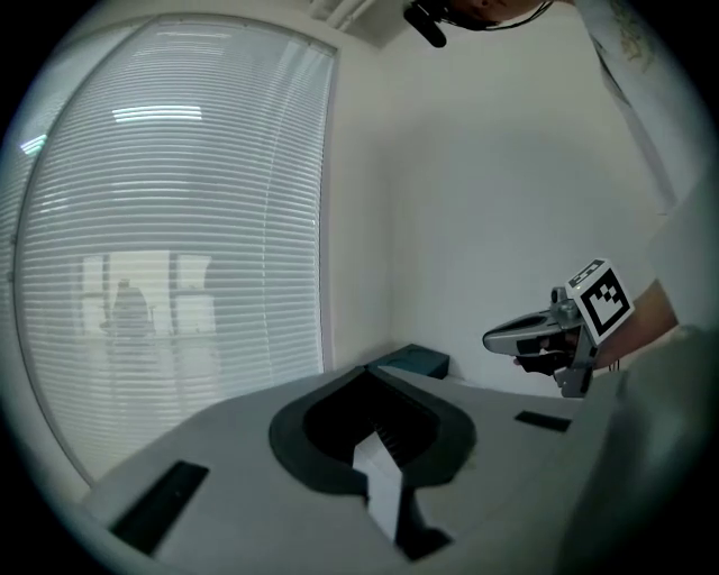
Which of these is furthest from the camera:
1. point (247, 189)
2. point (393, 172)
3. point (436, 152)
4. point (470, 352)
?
point (393, 172)

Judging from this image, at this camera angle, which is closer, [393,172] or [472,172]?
[472,172]

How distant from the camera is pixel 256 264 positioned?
38.7cm

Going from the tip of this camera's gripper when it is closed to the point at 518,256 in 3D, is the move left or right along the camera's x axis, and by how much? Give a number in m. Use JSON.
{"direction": "right", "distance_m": 0.372}

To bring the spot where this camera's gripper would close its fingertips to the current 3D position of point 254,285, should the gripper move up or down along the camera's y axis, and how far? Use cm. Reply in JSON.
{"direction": "up", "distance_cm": 5.5}

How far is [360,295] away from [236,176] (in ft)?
1.66

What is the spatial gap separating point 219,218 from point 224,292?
18.1 centimetres

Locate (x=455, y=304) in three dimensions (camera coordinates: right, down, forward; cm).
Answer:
(27.5, 5.4, 45.6)

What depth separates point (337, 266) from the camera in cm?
51.4

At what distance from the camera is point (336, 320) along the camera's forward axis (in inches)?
20.19

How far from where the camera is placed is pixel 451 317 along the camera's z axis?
0.47 m

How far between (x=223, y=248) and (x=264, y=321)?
20.9 cm

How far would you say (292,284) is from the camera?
444 mm

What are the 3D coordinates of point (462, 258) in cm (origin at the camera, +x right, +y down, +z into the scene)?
(28.7, -7.9, 43.7)

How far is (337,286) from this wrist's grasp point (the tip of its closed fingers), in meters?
0.42

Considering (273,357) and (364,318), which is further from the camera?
(364,318)

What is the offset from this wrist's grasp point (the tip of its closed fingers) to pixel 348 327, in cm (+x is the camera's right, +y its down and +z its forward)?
(-4.8, 8.0, 42.8)

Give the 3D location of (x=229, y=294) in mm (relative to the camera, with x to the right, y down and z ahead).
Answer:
(-317, 20, 348)

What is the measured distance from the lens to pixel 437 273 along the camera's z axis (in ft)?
1.65

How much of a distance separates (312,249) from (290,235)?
0.08 m

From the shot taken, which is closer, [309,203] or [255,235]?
[255,235]

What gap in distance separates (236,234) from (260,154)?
24.4 centimetres

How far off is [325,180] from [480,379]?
2.473ft

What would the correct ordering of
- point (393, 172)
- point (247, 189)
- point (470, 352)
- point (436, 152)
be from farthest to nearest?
point (393, 172) > point (436, 152) > point (470, 352) > point (247, 189)

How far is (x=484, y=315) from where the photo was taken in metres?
0.39

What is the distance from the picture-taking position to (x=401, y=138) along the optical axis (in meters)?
0.58

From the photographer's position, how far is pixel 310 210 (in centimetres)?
46.6
